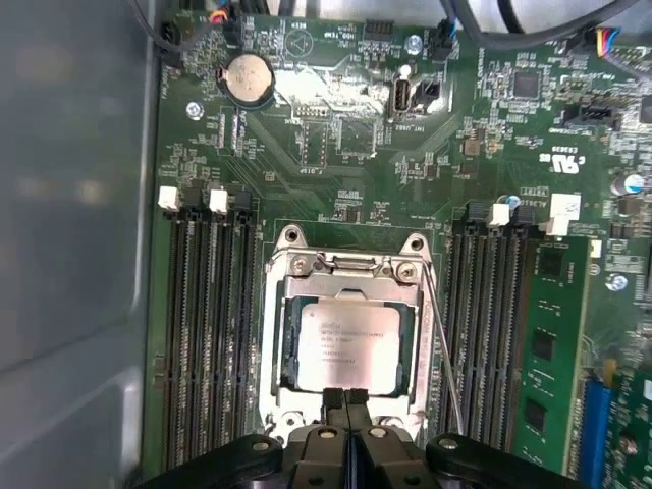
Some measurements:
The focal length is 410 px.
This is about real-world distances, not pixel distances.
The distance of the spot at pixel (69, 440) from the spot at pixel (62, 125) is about 103mm.
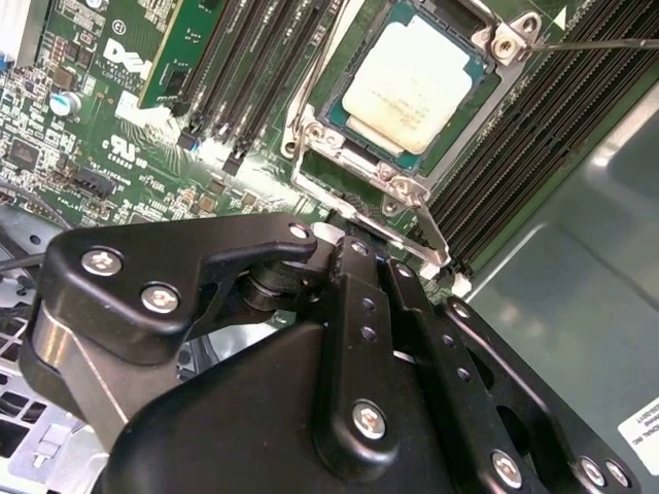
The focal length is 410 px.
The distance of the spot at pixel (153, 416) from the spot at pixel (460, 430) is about 50mm.
